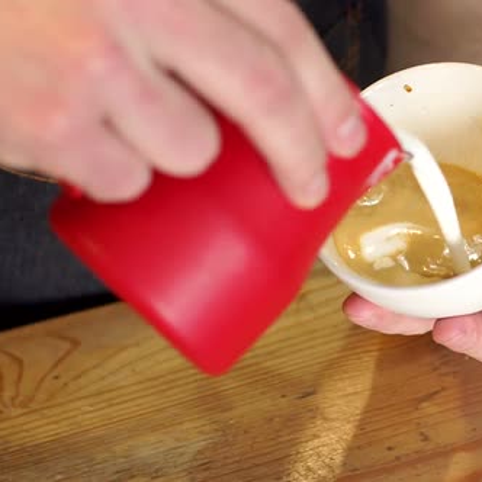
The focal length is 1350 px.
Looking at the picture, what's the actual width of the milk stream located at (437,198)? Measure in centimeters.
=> Looks like 1.0 cm.
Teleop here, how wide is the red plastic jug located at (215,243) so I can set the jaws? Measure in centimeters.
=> Best guess: 7.7 cm.
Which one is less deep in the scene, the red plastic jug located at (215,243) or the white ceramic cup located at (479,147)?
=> the red plastic jug
